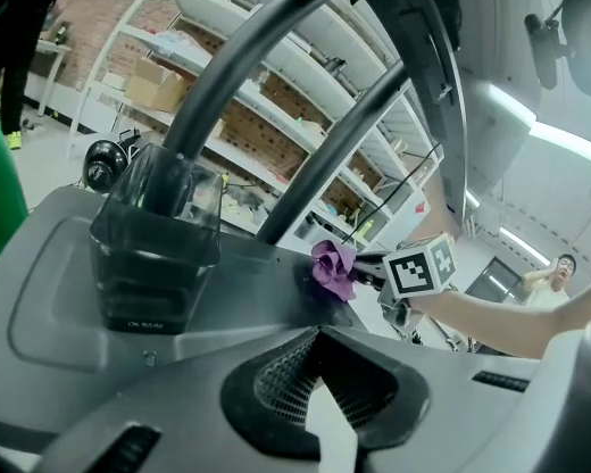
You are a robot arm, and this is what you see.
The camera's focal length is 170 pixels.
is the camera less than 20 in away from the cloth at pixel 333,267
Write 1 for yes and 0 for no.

1

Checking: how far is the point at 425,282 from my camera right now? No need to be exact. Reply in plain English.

The range from the camera to the point at 425,282 is 7 in.

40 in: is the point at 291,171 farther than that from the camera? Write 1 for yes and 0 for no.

1

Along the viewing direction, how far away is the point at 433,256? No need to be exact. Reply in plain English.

Measured from the camera, the point at 433,256 is 7 in away.

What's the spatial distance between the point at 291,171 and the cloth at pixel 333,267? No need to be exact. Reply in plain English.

A straight line from the point at 291,171 to the cloth at pixel 333,267 would be 69 in long.

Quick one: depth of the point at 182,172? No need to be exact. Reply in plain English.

The point at 182,172 lies at roughly 5 in from the camera.

